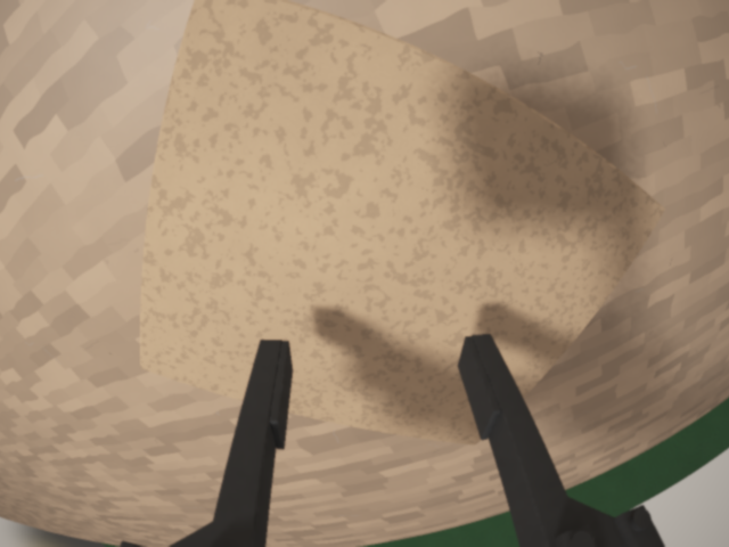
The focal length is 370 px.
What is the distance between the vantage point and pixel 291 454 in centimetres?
21.9

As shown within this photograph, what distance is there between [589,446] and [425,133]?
0.978 ft

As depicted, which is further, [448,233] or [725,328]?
[725,328]

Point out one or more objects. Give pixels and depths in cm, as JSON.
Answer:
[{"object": "box", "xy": [367, 221], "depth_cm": 10.5}]

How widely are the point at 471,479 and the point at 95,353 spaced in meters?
0.277

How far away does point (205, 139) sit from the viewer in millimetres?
89

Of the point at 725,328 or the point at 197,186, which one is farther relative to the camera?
the point at 725,328

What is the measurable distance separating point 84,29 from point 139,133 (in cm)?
4.8

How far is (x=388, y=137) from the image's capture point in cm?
9.3

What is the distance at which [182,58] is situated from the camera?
7.6cm

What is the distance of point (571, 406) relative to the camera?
0.700 ft

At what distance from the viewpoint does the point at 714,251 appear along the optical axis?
154 millimetres

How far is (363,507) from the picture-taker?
0.274 metres

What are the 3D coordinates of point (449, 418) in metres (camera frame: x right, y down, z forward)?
(0.039, 0.066, 0.159)

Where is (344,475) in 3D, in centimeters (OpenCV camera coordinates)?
(-1.3, 14.4, 23.8)

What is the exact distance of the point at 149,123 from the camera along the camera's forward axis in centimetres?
10.9

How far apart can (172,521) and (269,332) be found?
1.172ft
